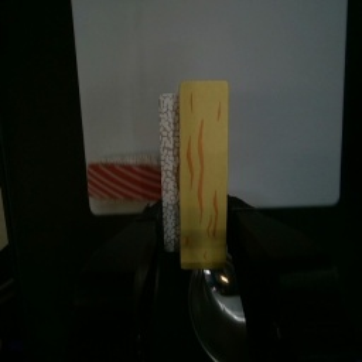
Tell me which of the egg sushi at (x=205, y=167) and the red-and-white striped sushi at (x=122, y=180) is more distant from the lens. the red-and-white striped sushi
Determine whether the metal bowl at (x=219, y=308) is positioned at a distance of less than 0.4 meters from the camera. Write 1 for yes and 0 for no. 1
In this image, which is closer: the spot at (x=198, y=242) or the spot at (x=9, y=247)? the spot at (x=198, y=242)
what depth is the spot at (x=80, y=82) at 0.241 meters
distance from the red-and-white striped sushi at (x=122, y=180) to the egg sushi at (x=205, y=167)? 0.121 meters
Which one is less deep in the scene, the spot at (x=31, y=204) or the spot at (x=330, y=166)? the spot at (x=330, y=166)
